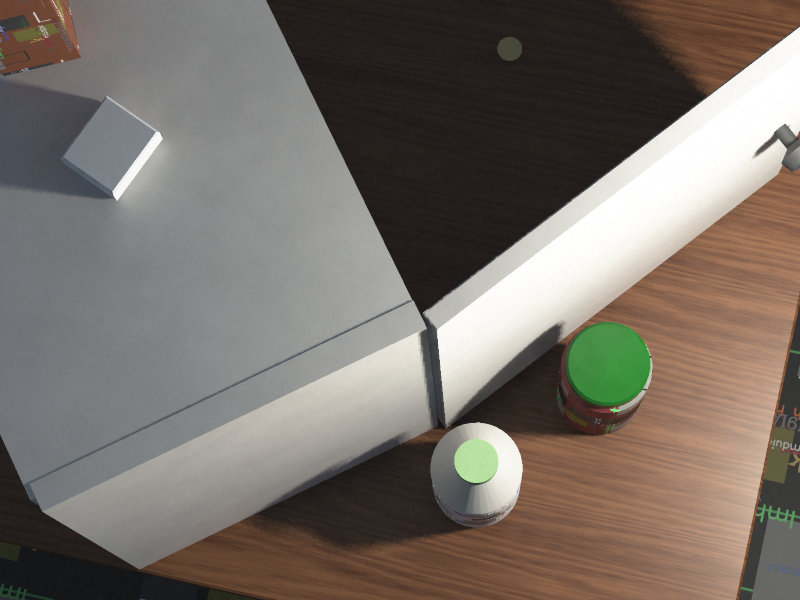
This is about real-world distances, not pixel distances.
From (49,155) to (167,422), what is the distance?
0.17m

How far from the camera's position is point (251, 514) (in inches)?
81.25

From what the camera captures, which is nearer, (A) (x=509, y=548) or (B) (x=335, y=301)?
(B) (x=335, y=301)

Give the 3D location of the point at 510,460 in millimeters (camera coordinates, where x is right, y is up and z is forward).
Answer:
(76, -111, 1951)

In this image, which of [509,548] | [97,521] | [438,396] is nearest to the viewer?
[97,521]

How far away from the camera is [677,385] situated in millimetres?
2078

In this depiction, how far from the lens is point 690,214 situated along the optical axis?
1.95 m

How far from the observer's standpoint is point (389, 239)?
82.73 inches

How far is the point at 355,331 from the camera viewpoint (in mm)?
1618

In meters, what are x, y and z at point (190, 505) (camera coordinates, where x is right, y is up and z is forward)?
(-0.139, -0.136, 1.867)

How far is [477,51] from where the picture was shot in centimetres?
212.3

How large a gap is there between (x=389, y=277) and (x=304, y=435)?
21.2 centimetres

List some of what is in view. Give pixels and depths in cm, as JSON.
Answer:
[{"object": "jar", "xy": [603, 378], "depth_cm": 192.5}, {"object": "coin", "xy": [509, 49], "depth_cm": 212.1}]

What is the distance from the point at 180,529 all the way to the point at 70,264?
1.239ft

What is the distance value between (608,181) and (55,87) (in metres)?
0.33

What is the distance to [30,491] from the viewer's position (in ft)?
5.28

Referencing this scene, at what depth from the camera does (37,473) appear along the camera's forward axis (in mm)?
1610
